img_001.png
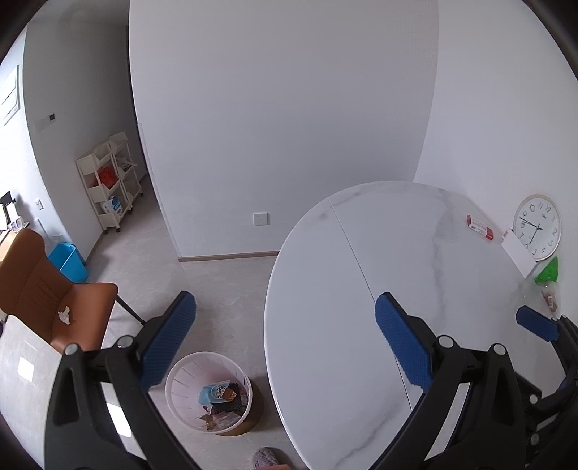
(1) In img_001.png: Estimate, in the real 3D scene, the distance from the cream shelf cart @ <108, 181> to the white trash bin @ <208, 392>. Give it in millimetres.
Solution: roughly 2040 mm
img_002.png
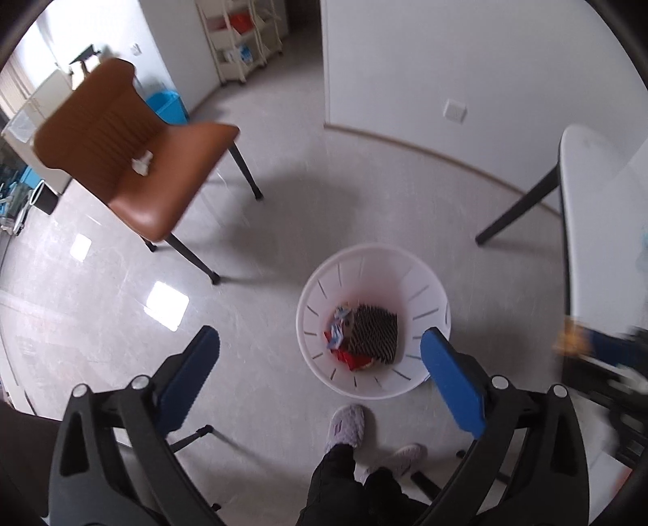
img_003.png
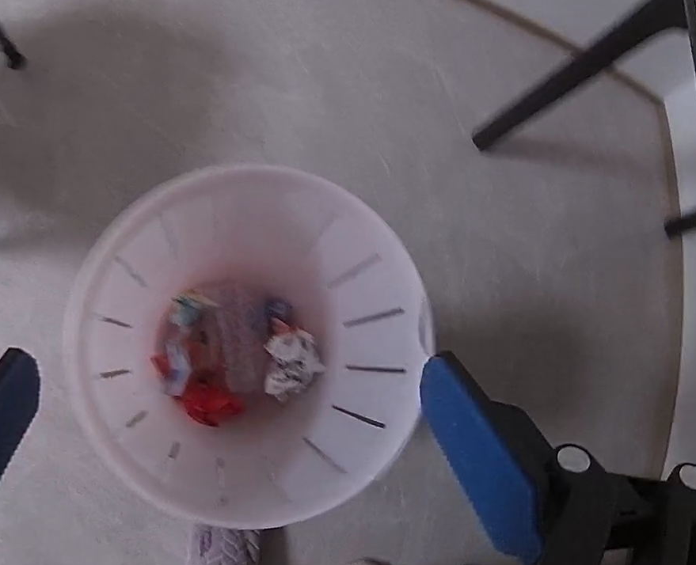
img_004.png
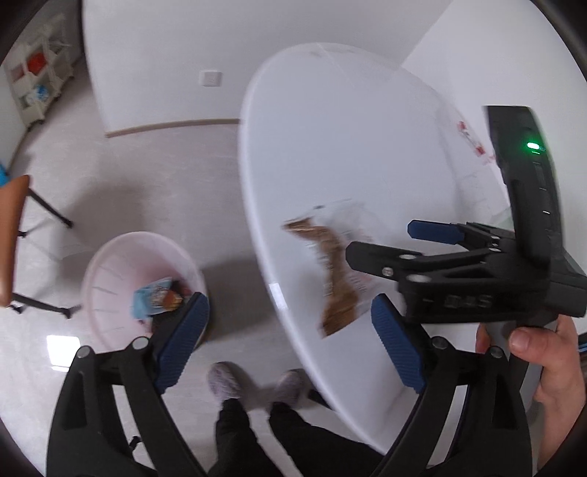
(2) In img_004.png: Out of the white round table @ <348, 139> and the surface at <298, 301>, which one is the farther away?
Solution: That would be the white round table @ <348, 139>.
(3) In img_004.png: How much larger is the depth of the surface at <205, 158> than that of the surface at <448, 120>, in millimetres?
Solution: Looks like 536 mm.
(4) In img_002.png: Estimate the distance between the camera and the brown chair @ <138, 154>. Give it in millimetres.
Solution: Approximately 680 mm.
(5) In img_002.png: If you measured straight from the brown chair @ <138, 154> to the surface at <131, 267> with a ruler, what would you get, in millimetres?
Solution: 637 mm or so.
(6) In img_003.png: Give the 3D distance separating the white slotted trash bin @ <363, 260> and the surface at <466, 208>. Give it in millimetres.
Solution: 691 mm or so.
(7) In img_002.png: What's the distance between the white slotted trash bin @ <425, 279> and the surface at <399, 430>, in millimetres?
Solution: I get 684 mm.
